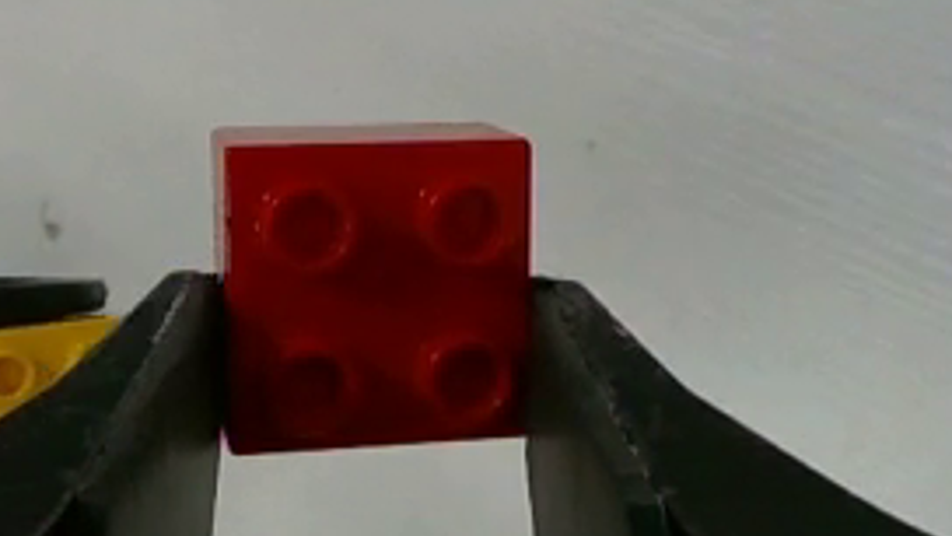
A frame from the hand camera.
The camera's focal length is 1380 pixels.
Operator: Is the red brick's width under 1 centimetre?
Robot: No.
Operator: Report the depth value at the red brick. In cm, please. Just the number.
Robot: 13.9
